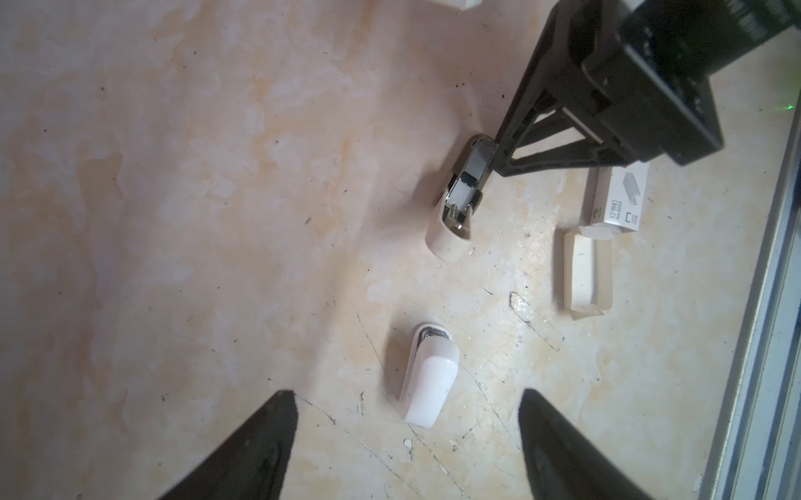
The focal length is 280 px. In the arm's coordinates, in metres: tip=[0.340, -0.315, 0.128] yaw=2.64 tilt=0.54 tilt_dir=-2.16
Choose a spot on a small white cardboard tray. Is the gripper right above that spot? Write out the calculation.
Small white cardboard tray: pixel (570, 268)
Spot straight below the gripper: (395, 332)
Offset right in the image ≈ 0.133 m
Offset up in the image ≈ 0.044 m
Image right, in the arm's axes = (cos(yaw), sin(yaw)) = (cos(2.64), sin(2.64)) = (-0.877, 0.481)
Image up, in the arm's axes = (-sin(yaw), cos(yaw)) = (-0.481, -0.877)
Move = offset right × image right + offset up × image up = 0.133 × (-0.877, 0.481) + 0.044 × (-0.481, -0.877) = (-0.138, 0.025) m
New position = tip + move = (0.340, -0.315) + (-0.138, 0.025) = (0.202, -0.290) m
Length of the move = √((-0.138)² + 0.025²) = 0.140 m
Lined up (within 0.02 m)? 0.140 ≥ 0.02, so no
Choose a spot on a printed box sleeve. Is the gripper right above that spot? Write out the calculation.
Printed box sleeve: pixel (624, 195)
Spot straight below the gripper: (395, 332)
Offset right in the image ≈ 0.173 m
Offset up in the image ≈ 0.096 m
Image right, in the arm's axes = (cos(yaw), sin(yaw)) = (cos(2.64), sin(2.64)) = (-0.877, 0.481)
Image up, in the arm's axes = (-sin(yaw), cos(yaw)) = (-0.481, -0.877)
Move = offset right × image right + offset up × image up = 0.173 × (-0.877, 0.481) + 0.096 × (-0.481, -0.877) = (-0.198, -0.001) m
New position = tip + move = (0.340, -0.315) + (-0.198, -0.001) = (0.142, -0.316) m
Length of the move = √((-0.198)² + (-0.001)²) = 0.198 m
Lined up (within 0.02 m)? 0.198 ≥ 0.02, so no
